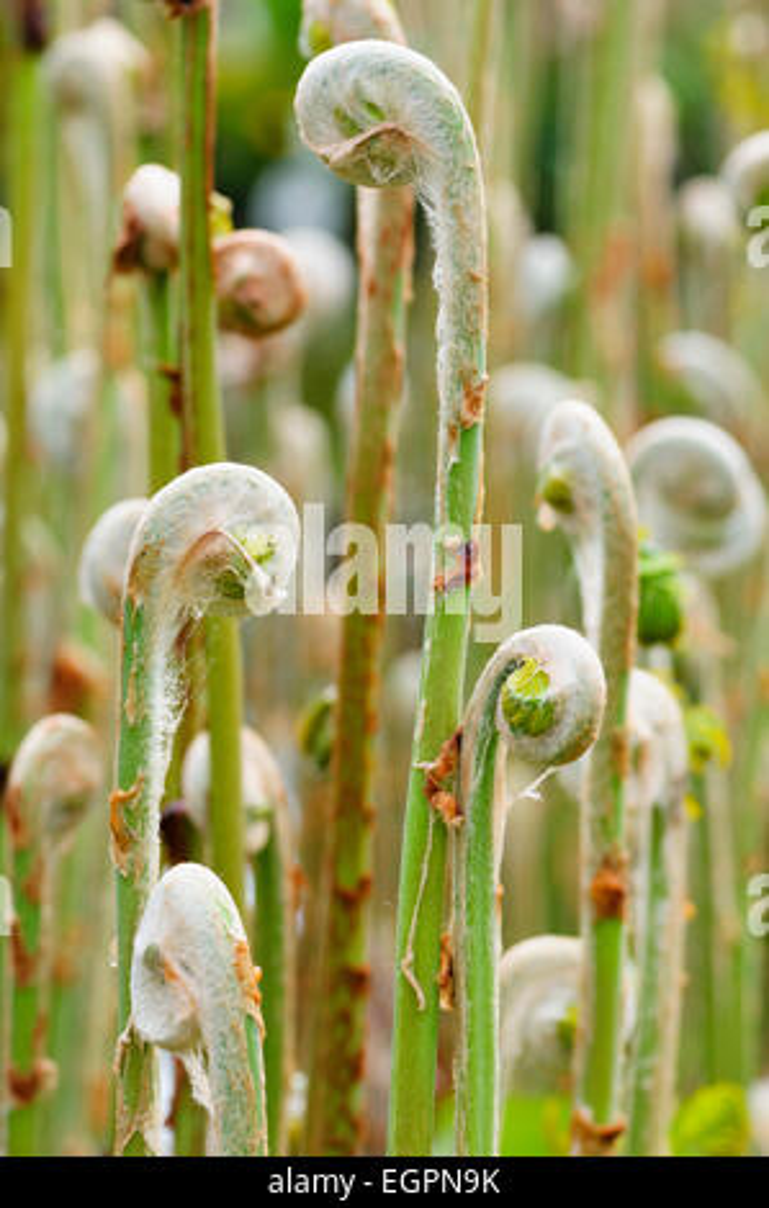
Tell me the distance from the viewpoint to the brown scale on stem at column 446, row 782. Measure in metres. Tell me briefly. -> Approximately 0.599m.
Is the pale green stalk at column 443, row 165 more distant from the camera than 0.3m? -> yep
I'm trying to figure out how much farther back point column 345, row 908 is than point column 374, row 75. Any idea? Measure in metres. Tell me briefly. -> Roughly 0.182m.
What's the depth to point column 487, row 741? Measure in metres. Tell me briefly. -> Point column 487, row 741 sits about 0.596m away.
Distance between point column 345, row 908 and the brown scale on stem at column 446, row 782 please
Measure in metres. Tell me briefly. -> ~0.172m
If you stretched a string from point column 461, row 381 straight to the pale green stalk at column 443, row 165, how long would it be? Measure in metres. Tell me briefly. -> ~0.044m
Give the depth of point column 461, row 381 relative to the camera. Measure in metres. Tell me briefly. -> It's roughly 0.589m from the lens.
